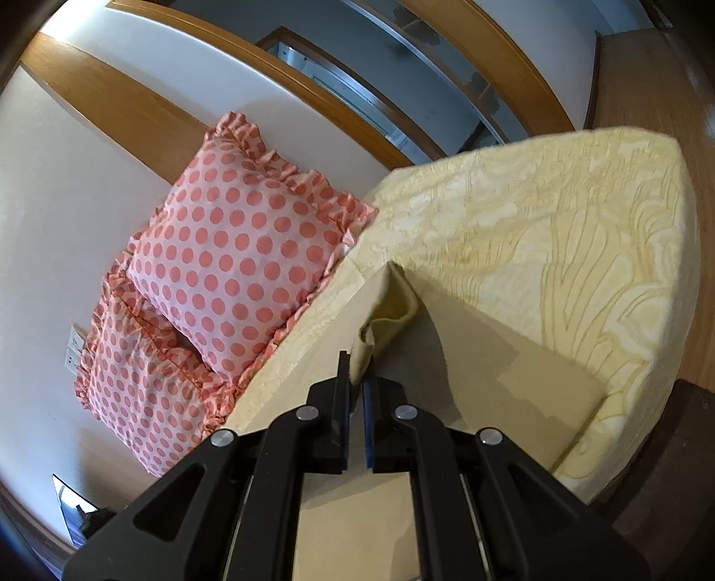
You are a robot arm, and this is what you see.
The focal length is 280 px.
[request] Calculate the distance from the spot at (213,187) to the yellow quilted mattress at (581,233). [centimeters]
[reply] Somewhere around 50.9 cm.
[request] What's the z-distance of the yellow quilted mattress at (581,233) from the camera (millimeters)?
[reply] That's 110 mm.
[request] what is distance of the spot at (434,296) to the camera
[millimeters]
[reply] Its depth is about 187 mm.
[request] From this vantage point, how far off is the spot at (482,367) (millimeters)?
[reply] About 124 mm.
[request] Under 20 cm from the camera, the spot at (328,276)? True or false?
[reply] False
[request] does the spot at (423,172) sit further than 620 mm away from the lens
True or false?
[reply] False
